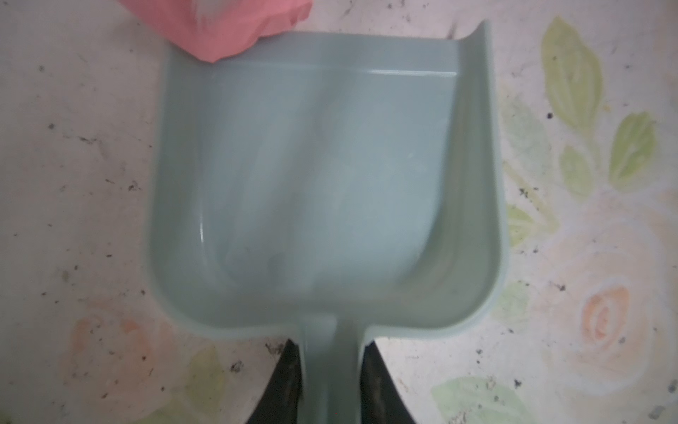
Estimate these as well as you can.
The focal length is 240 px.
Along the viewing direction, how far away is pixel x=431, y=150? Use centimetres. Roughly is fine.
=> 10 centimetres
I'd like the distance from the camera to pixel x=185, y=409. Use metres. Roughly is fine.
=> 0.10 metres
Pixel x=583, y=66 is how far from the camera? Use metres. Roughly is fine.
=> 0.12 metres
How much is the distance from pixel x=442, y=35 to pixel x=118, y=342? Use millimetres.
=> 192 millimetres
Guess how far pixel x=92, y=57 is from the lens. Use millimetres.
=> 101 millimetres
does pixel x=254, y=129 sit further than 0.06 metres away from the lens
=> yes
